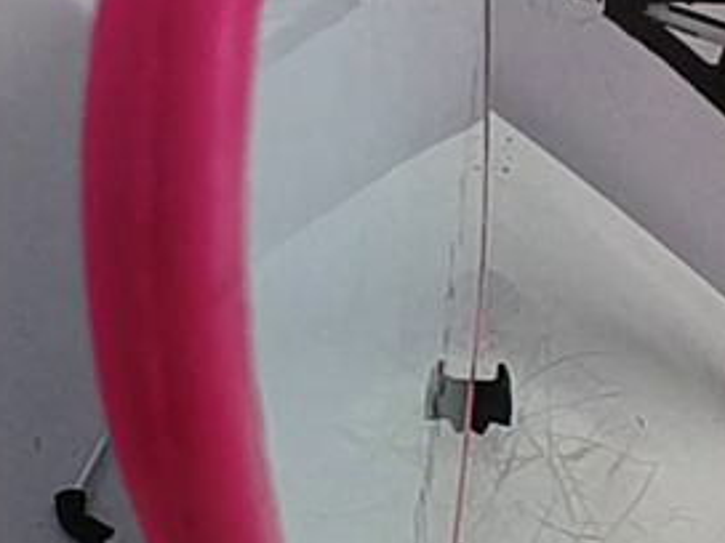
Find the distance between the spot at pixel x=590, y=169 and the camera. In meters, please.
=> 0.715
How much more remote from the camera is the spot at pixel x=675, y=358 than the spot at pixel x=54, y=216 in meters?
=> 0.190
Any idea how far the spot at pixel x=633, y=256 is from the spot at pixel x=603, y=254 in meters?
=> 0.036
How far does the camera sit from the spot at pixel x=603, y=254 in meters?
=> 0.641
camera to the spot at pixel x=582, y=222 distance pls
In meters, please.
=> 0.655
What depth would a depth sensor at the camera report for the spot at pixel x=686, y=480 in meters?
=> 0.505
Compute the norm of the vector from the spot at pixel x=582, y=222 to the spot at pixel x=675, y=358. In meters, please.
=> 0.124
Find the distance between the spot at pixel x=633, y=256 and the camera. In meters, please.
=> 0.663
